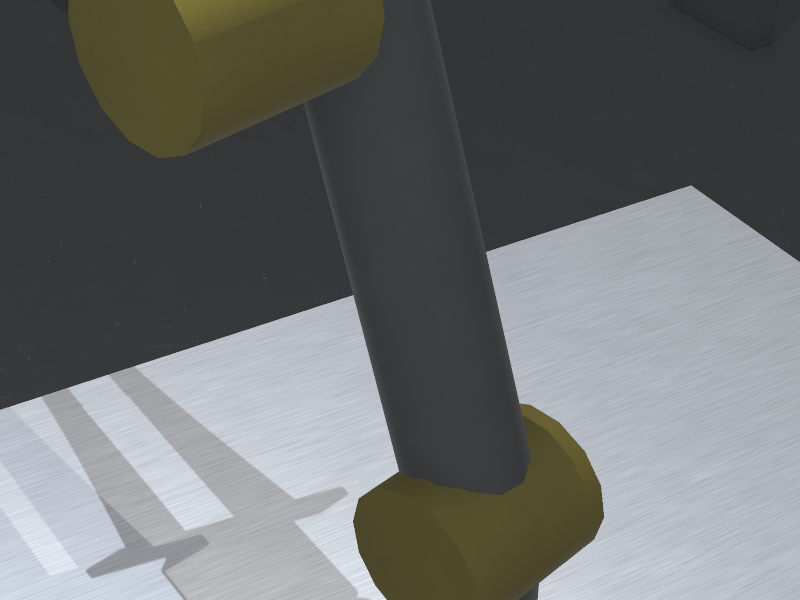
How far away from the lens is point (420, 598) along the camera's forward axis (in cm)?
53.7

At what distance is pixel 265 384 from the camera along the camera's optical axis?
856 millimetres

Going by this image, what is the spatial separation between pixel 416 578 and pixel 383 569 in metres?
0.02

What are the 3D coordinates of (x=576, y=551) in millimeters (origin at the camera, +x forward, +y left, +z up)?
(554, -65, -93)

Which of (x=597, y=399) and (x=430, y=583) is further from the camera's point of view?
(x=597, y=399)

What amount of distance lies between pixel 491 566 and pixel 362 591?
226mm

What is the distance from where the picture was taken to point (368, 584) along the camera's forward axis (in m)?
0.73

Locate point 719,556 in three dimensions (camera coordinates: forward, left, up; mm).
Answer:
(747, -160, -128)

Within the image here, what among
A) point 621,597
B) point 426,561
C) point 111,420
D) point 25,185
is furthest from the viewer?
point 25,185

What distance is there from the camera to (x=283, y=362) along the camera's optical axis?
34.38 inches

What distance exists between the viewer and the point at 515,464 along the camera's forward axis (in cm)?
52.4

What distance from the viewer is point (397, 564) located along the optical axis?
0.54 metres

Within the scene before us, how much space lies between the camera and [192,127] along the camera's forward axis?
41.4cm

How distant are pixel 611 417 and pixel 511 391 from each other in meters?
0.33

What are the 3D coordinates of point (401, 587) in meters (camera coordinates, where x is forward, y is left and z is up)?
(0.543, -0.001, -0.104)

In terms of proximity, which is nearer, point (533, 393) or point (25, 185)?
point (533, 393)

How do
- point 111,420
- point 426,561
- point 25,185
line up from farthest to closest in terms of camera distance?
point 25,185
point 111,420
point 426,561

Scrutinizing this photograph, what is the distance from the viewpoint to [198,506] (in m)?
0.77

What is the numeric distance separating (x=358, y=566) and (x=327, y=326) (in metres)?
0.20

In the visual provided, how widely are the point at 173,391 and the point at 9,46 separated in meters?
1.96

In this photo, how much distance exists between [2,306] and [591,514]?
1.59 metres

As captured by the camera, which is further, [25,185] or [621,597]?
[25,185]

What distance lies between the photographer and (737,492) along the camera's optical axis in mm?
785
